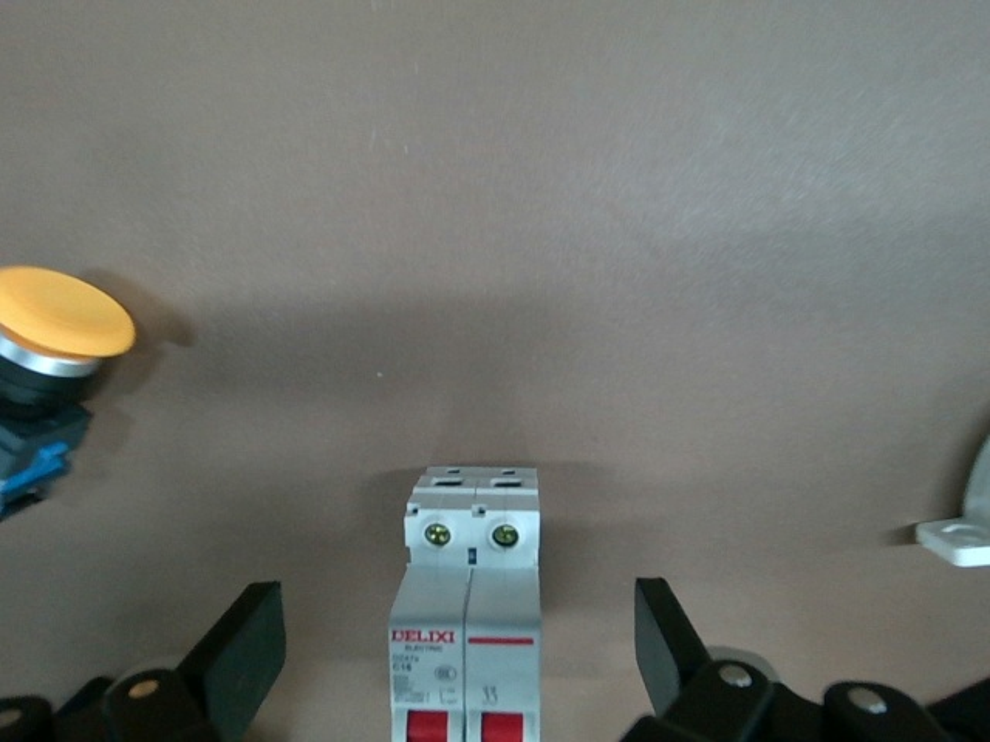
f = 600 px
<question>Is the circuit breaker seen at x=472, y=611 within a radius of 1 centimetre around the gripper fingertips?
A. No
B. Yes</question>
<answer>A</answer>
